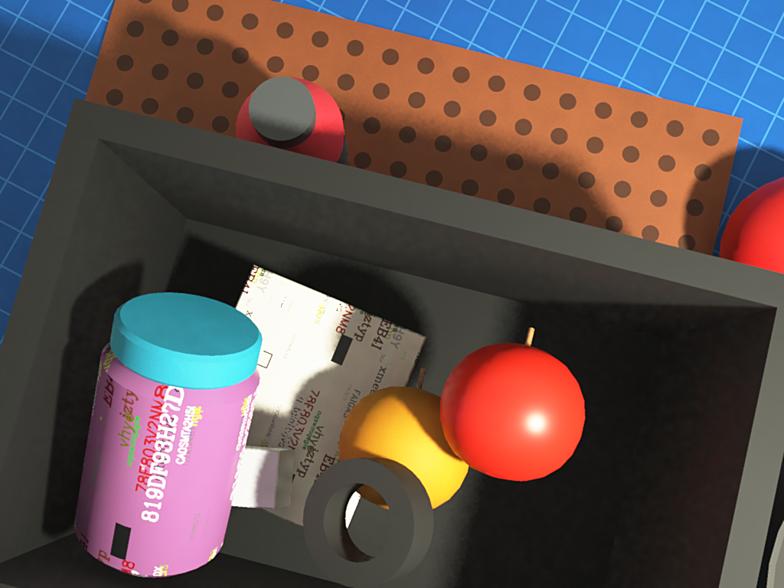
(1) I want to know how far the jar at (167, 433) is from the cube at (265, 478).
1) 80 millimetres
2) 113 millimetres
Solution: 1) 80 millimetres
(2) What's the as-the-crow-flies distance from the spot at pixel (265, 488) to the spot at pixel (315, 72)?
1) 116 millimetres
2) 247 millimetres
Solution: 2) 247 millimetres
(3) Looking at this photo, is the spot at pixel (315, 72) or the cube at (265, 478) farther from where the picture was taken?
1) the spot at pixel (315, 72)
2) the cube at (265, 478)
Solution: 1) the spot at pixel (315, 72)
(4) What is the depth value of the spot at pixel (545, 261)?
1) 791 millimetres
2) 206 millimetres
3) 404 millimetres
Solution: 3) 404 millimetres
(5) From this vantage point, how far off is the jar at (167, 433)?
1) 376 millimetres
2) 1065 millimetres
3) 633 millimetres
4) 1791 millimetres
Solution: 1) 376 millimetres
